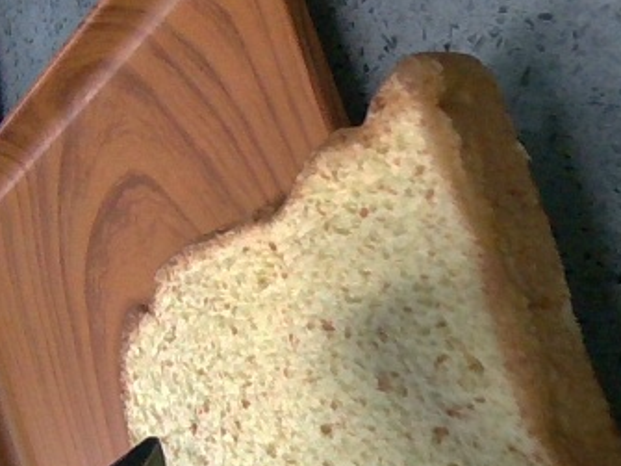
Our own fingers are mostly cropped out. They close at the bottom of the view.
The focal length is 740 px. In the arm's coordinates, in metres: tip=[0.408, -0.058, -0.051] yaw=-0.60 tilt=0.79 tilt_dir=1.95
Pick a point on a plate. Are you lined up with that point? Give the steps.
Plate: at (180, 110)
Going straight down, the gripper lands at: (489, 440)
Offset right in the picture ~ -0.112 m
Offset up in the picture ~ 0.058 m
Picture right, in the arm's axes = (cos(yaw), sin(yaw)) = (cos(-0.60), sin(-0.60)) = (0.825, -0.565)
Picture up, in the arm's axes = (-sin(yaw), cos(yaw)) = (0.565, 0.825)
Move = offset right * picture right + offset up * picture up = -0.112 * (0.825, -0.565) + 0.058 * (0.565, 0.825) = (-0.060, 0.111) m
Target = tip + move = (0.408, -0.058) + (-0.060, 0.111) = (0.348, 0.053) m
Length of the move = sqrt((-0.060)**2 + 0.111**2) = 0.126 m
Lined up (within 0.02 m)? 0.126 >= 0.02, so no
